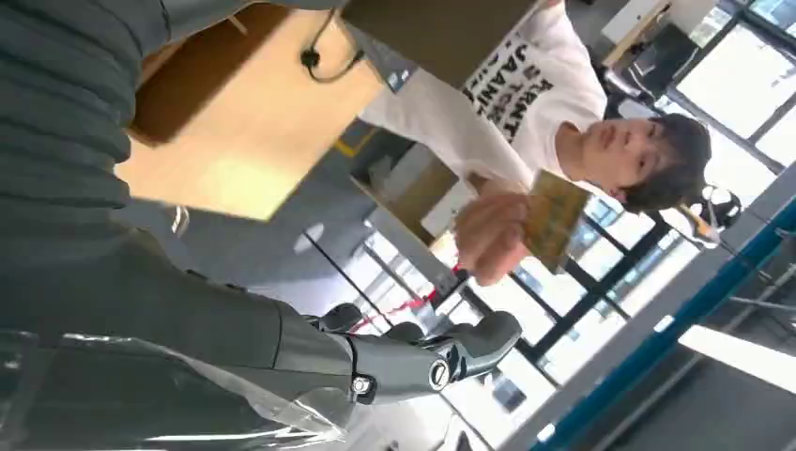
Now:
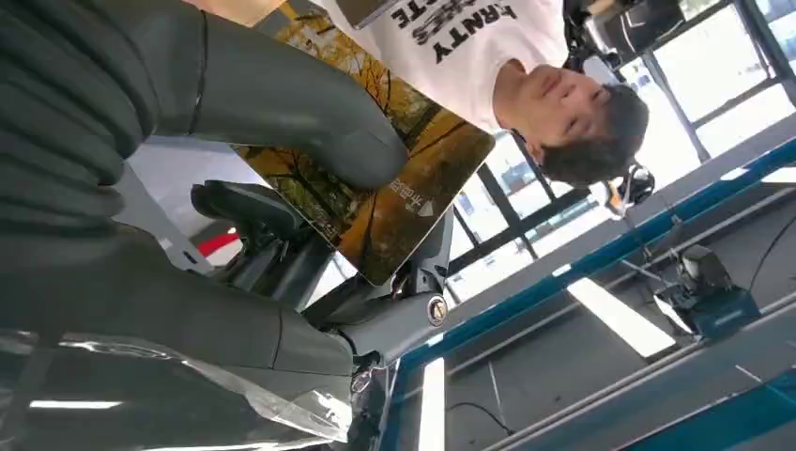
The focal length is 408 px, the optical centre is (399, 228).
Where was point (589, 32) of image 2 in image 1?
[611, 82]
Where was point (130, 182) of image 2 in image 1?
hidden
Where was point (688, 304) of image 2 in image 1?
out of view
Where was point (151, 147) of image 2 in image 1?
hidden
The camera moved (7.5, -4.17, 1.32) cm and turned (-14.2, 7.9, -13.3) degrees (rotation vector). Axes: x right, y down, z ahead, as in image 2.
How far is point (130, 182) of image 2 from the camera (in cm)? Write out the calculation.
Same point in image 1: hidden, so can't triangulate
Estimated depth ≈ 115.4 cm
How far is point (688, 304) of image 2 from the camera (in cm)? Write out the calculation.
Same point in image 1: out of view, so can't triangulate
Estimated depth ≈ 186.4 cm
